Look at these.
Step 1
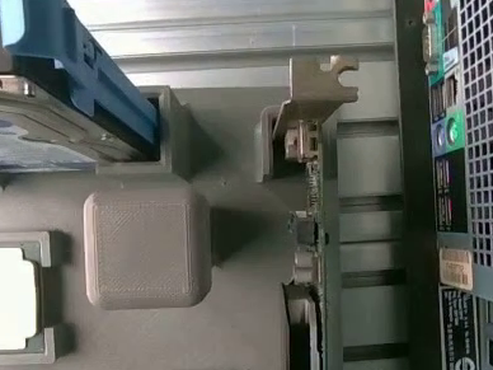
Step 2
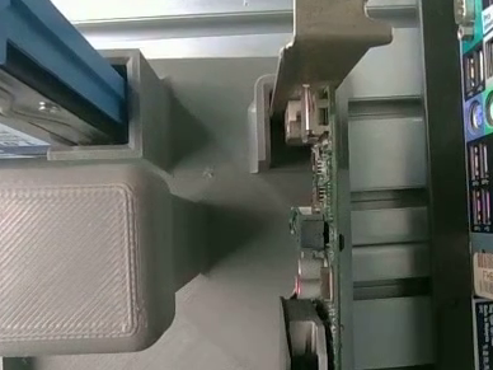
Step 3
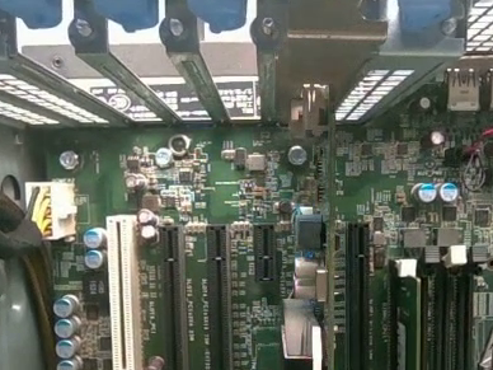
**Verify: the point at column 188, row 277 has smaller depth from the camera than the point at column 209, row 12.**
No

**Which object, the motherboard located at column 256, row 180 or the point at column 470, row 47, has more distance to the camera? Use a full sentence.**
Out of the motherboard located at column 256, row 180 and the point at column 470, row 47, the one further from the camera is the motherboard located at column 256, row 180.

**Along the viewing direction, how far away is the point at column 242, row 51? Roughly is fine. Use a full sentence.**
The point at column 242, row 51 is at a depth of 12 cm.

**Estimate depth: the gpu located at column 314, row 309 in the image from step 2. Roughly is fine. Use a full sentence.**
The camera sees the gpu located at column 314, row 309 in the image from step 2 at a depth of 15 cm.

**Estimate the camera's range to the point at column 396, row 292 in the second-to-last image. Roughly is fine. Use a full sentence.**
The picture puts the point at column 396, row 292 in the second-to-last image at a depth of 21 cm.

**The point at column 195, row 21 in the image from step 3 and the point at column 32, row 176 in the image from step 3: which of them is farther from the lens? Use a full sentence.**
Of the two, the point at column 195, row 21 in the image from step 3 and the point at column 32, row 176 in the image from step 3, the farther is the point at column 32, row 176 in the image from step 3.

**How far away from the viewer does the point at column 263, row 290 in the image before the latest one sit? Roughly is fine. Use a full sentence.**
The distance from the camera to the point at column 263, row 290 in the image before the latest one comes out to 21 cm.

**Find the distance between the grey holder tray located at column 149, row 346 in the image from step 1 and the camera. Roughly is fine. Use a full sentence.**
In camera coordinates, the grey holder tray located at column 149, row 346 in the image from step 1 has a depth of 26 cm.

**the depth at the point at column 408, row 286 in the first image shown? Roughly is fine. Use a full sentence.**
The point at column 408, row 286 in the first image shown lies at roughly 25 cm from the camera.

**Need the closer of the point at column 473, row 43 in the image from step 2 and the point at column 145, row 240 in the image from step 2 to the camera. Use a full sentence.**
Comparing the point at column 473, row 43 in the image from step 2 and the point at column 145, row 240 in the image from step 2, the smaller distance from the camera belongs to the point at column 145, row 240 in the image from step 2.

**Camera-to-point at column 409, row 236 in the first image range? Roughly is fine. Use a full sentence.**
Measured from the camera, the point at column 409, row 236 in the first image is 25 cm away.

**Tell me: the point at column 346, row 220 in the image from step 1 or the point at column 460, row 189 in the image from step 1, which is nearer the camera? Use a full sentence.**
Between the point at column 346, row 220 in the image from step 1 and the point at column 460, row 189 in the image from step 1, the lens is nearest to the point at column 460, row 189 in the image from step 1.

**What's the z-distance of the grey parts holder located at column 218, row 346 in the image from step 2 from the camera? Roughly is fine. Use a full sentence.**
Looking through the camera, the grey parts holder located at column 218, row 346 in the image from step 2 is about 21 cm away.

